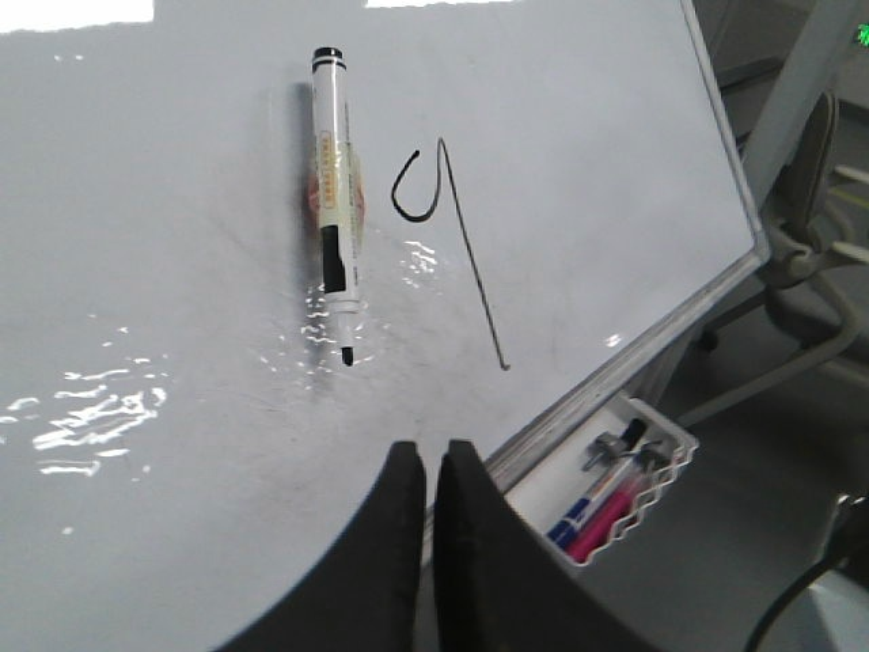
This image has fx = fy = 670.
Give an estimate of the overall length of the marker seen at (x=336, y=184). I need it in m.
In real life, the marker seen at (x=336, y=184) is about 0.142 metres long.

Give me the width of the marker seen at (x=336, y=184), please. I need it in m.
Measured across, the marker seen at (x=336, y=184) comes to 0.016 metres.

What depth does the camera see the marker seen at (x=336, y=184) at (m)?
The estimated depth of the marker seen at (x=336, y=184) from the camera is 0.286 metres.

